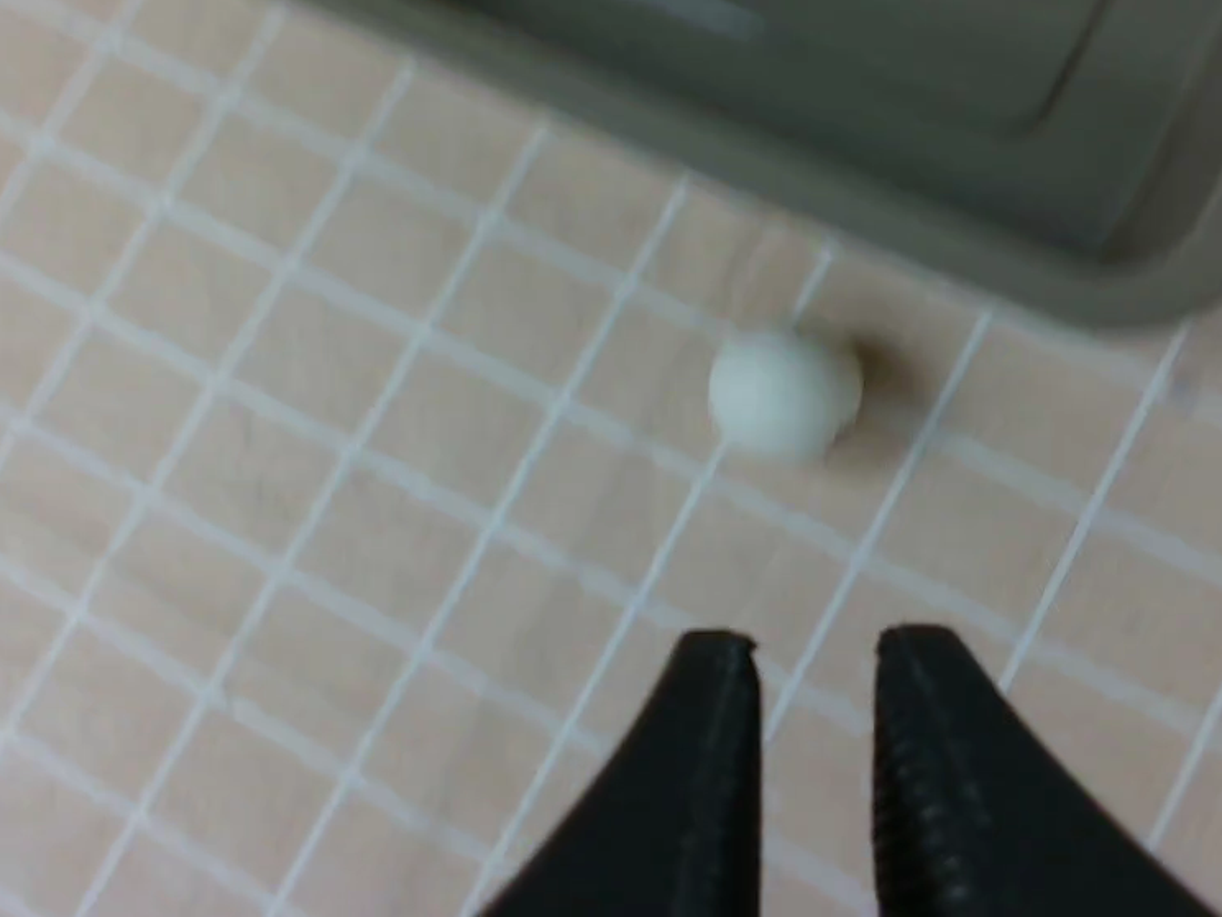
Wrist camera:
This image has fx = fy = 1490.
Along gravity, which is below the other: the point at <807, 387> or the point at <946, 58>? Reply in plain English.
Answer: The one that's lower is the point at <946, 58>.
